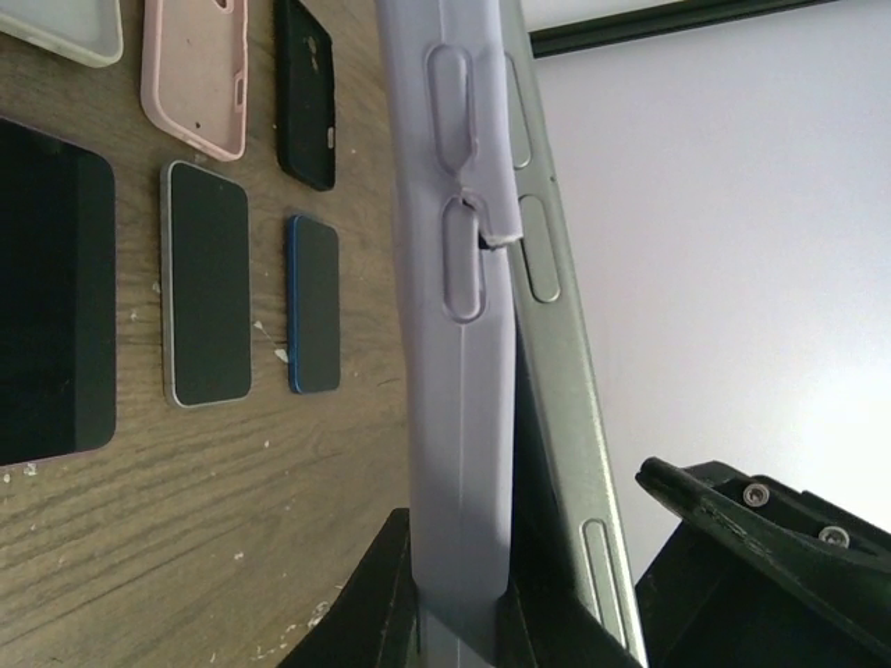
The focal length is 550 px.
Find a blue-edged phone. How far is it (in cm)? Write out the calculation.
Pixel: (316, 306)
Edges: (311, 217), (314, 392)
Size in pixels = sqrt((314 - 311)^2 + (392 - 217)^2) = 175 px
Real size ≈ 14.9 cm
Depth = focal length * real size / size in pixels = 550 * 14.9 / 175 = 46.8 cm
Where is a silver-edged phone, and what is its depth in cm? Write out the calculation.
Pixel: (210, 287)
Edges: (202, 167), (208, 404)
Size in pixels = sqrt((208 - 202)^2 + (404 - 167)^2) = 237 px
Real size ≈ 14.9 cm
Depth = focal length * real size / size in pixels = 550 * 14.9 / 237 = 34.6 cm
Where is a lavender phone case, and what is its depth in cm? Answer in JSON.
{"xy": [453, 347], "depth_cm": 6.6}
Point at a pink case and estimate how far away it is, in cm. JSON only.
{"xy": [194, 70], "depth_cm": 34.4}
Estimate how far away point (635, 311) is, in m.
0.80
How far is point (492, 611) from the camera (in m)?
0.07
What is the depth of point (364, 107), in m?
0.60
